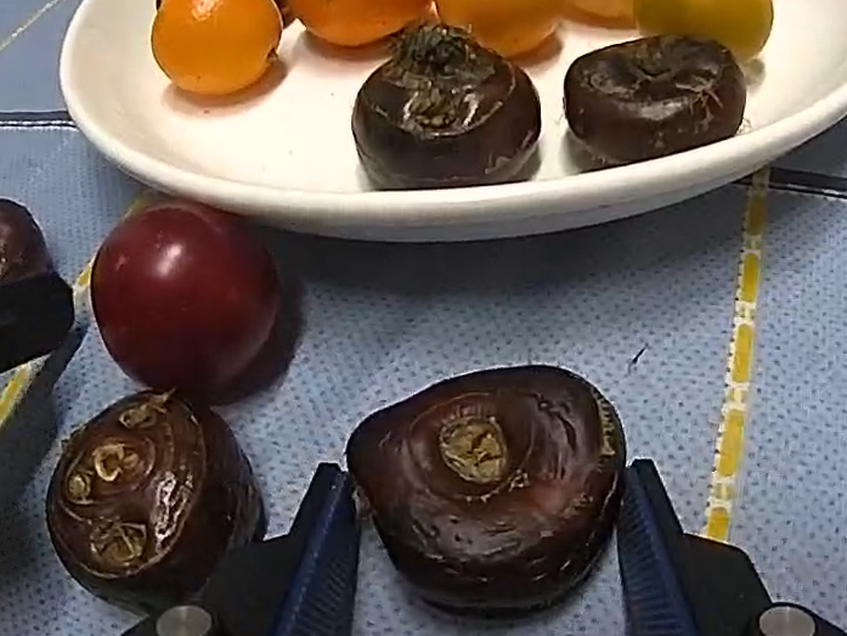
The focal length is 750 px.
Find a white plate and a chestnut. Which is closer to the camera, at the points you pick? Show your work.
White plate: at (271, 155), depth: about 18.4 cm
Chestnut: at (486, 484), depth: about 11.1 cm
Depths: 11.1 < 18.4
Closer: chestnut
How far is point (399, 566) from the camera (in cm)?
11.1
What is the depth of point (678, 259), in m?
0.162
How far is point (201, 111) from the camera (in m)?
0.199
